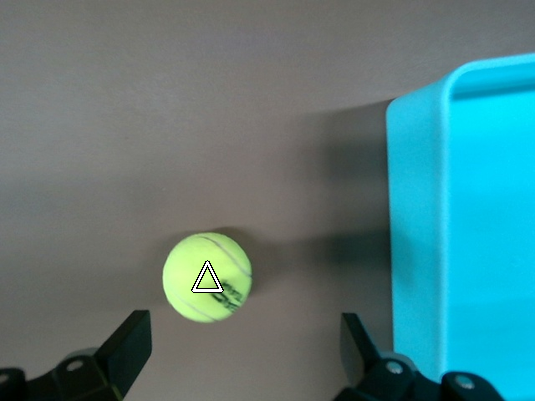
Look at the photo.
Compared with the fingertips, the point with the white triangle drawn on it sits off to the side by 2.9 centimetres to the left.
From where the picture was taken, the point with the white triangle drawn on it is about 21.3 centimetres away.
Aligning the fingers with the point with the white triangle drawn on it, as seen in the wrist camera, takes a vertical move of 0.4 centimetres up.
